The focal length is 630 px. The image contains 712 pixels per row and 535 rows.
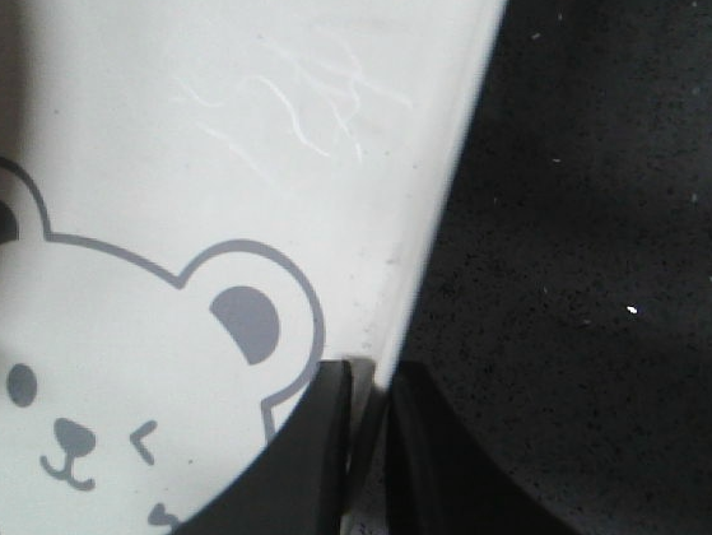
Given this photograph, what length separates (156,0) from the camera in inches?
5.77

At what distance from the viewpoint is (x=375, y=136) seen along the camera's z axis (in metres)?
0.137

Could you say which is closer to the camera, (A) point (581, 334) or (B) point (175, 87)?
(B) point (175, 87)

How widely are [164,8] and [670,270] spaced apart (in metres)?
0.187

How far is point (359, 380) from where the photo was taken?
0.366ft

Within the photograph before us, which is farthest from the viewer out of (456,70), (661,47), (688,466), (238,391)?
(661,47)

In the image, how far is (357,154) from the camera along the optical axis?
13.9 centimetres

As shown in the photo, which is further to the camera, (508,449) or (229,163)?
(508,449)

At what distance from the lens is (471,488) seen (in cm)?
7.6

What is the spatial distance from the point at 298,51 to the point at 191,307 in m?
0.065

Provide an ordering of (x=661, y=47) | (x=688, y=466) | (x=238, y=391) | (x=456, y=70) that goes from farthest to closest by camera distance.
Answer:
(x=661, y=47)
(x=688, y=466)
(x=238, y=391)
(x=456, y=70)

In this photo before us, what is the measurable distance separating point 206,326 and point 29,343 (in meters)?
0.050

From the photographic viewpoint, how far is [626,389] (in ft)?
0.738

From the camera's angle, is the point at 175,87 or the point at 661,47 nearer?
the point at 175,87

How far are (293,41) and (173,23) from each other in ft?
0.099

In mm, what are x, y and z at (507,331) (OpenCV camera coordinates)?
(58, 24, 240)

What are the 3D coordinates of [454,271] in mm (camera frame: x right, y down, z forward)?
(39, 2, 249)

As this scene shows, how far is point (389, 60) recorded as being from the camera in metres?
0.132

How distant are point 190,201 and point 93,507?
80 mm

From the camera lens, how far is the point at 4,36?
0.158 meters

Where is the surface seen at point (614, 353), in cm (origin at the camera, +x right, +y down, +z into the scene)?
(9.3, 3.1, 22.8)

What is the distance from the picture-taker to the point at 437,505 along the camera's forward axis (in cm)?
7.2

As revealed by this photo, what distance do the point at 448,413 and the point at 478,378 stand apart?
0.149 m
